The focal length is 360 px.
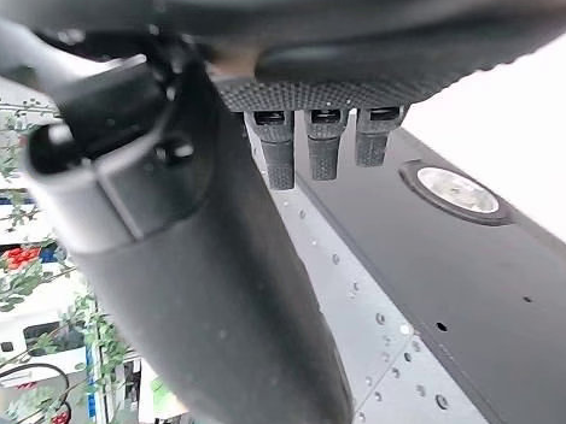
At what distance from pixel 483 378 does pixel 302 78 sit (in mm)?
370

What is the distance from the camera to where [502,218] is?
0.614m

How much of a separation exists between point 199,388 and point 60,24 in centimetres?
6.7

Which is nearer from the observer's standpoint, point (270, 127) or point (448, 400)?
point (270, 127)

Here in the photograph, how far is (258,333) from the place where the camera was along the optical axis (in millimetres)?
71

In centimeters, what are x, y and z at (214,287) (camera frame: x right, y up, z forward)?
(-1.2, -1.4, 6.4)

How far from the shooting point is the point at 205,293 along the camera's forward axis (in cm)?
6.4

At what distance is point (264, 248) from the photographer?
0.231 ft

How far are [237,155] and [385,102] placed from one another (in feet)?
0.128

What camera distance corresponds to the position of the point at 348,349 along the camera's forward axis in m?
0.439

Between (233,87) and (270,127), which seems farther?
(270,127)

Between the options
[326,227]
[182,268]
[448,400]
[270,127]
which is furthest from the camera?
[326,227]

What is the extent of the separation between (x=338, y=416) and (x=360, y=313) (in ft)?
1.155

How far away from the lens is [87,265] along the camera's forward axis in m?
0.061

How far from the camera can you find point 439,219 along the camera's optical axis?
0.561 m

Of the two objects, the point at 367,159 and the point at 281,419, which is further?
the point at 367,159

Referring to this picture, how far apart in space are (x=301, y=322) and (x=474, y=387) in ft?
1.064

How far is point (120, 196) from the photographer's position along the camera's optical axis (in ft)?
0.177

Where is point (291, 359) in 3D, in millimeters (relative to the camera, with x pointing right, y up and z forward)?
(2, -32, 76)

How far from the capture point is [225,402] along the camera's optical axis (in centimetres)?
7.4

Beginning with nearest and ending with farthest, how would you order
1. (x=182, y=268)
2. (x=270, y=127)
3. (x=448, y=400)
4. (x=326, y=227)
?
(x=182, y=268) < (x=270, y=127) < (x=448, y=400) < (x=326, y=227)

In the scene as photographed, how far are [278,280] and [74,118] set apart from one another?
1.79 inches

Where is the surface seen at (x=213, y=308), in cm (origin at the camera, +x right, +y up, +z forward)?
(-1.3, -1.8, 6.5)
